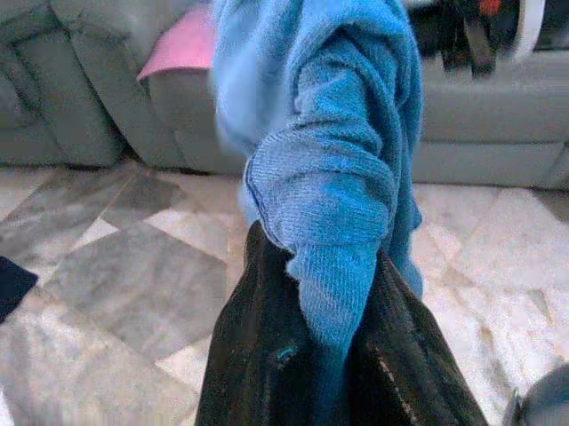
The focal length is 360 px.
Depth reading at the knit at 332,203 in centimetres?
It's about 6.1 cm away.

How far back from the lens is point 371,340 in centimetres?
Maybe 5.7 cm.

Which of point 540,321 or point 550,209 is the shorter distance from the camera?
Looks like point 540,321.

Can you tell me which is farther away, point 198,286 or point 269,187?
The farther one is point 198,286.

